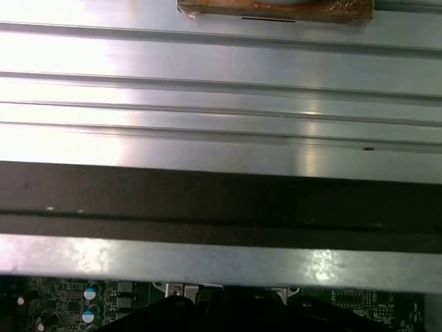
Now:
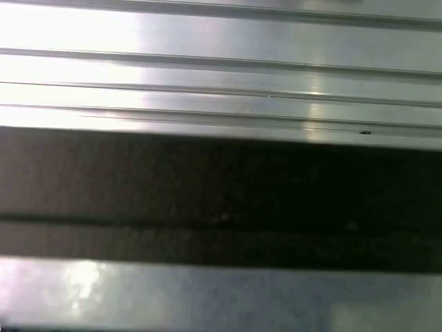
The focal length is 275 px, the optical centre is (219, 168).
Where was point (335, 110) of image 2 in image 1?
[338, 130]
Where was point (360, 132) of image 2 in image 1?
[364, 148]
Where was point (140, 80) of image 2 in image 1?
[144, 101]
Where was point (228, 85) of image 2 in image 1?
[233, 106]
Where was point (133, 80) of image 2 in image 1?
[138, 101]
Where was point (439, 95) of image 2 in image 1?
[439, 115]
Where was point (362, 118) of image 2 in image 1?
[366, 138]
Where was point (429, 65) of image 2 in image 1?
[429, 86]
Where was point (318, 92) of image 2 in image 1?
[323, 112]
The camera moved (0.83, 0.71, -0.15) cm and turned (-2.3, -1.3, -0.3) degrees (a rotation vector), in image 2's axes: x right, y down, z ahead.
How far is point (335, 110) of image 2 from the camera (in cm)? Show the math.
Same point in image 1: (338, 130)
Lens distortion: small
Without the rotation = (338, 130) rotated by (2.3, 1.3, 0.3) degrees = (347, 119)
Shift in x = 347 - 335 = 12 px
Pixels from centre = 347 - 219 = 128 px
Depth = (focal length × move right - pixels from centre × move ahead) / shift = (275 × 0.83 - 128 × (-0.15)) / 12 = (228.25 - (-19.2)) / 12 = 247.45 / 12 = 20.6 cm
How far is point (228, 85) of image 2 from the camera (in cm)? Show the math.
Same point in image 1: (233, 106)
Lens distortion: small
Without the rotation = (233, 106) rotated by (2.3, 1.3, 0.3) degrees = (240, 94)
Shift in x = 240 - 228 = 12 px
Pixels from centre = 240 - 219 = 21 px
Depth = (focal length × move right - pixels from centre × move ahead) / shift = (275 × 0.83 - 21 × (-0.15)) / 12 = (228.25 - (-3.15)) / 12 = 231.4 / 12 = 19.3 cm
